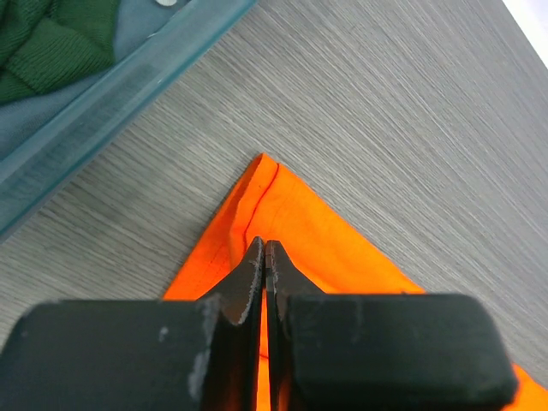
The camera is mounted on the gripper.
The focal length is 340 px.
Prompt: The spot at <259, 127> vs the spot at <536, 145>, which is nearer the lens?
Response: spot at <259, 127>

Prompt: Depth-wise, which is further back, the spot at <305, 145> or the spot at <402, 366>?
Response: spot at <305, 145>

Prompt: Quick one: the spot at <319, 279> or the spot at <38, 79>, which is farther out from the camera?
Response: spot at <319, 279>

Prompt: Measure the spot at <319, 279> to the spot at <38, 79>, straight line. Answer in cm. Leave out the unit.
Response: 18.3

Prompt: Does the spot at <201, 310> fall at a range of less than 8 centimeters from the camera? (yes/no)
Response: Yes.

Prompt: How far is the spot at <259, 127> located from the spot at <305, 145>, in cm? Leave out the unit.
Response: 3.6

